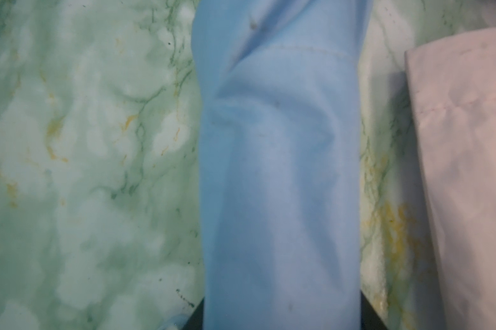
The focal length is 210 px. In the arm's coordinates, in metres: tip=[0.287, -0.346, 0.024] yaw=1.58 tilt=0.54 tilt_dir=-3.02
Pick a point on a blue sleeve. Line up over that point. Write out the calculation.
Blue sleeve: pixel (277, 35)
Going straight down, the gripper lands at: (281, 268)
Offset right in the picture ~ 0.002 m
Offset up in the picture ~ 0.083 m
Picture right, in the arm's axes = (cos(yaw), sin(yaw)) = (cos(1.58), sin(1.58)) = (-0.009, 1.000)
Picture up, in the arm's axes = (-sin(yaw), cos(yaw)) = (-1.000, -0.009)
Move = offset right * picture right + offset up * picture up = 0.002 * (-0.009, 1.000) + 0.083 * (-1.000, -0.009) = (-0.083, 0.001) m
Goal = tip + move = (0.287, -0.346) + (-0.083, 0.001) = (0.204, -0.345) m
Length of the move = sqrt((-0.083)**2 + 0.001**2) = 0.083 m
Lined up to begin with (within 0.02 m)? 0.083 >= 0.02, so no
